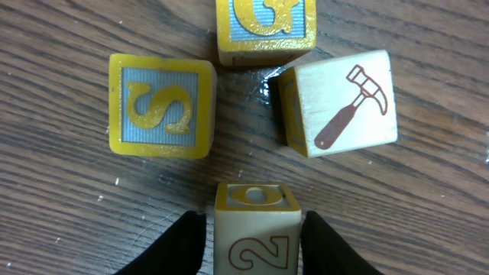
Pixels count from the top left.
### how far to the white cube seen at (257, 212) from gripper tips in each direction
0.5 cm right; 1.5 cm up; 0.9 cm back

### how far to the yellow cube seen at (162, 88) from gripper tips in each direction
2.4 cm left; 5.3 cm up; 0.2 cm forward

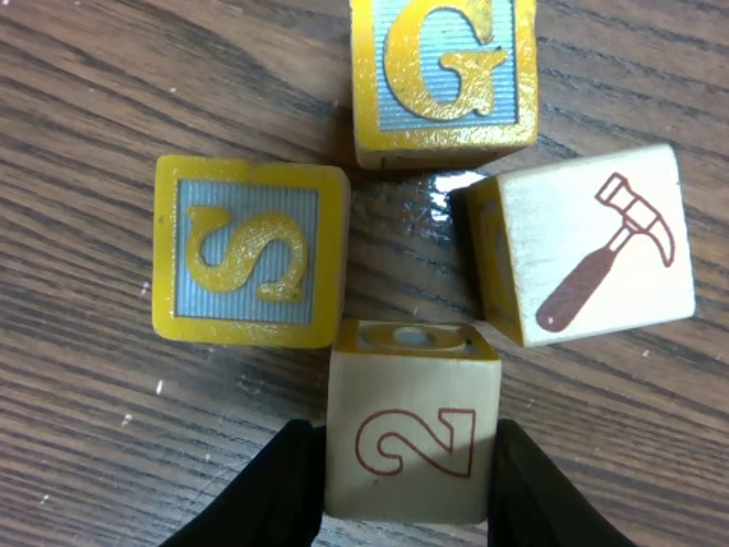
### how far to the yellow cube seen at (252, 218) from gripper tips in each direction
2.1 cm left; 4.6 cm up; 0.4 cm forward

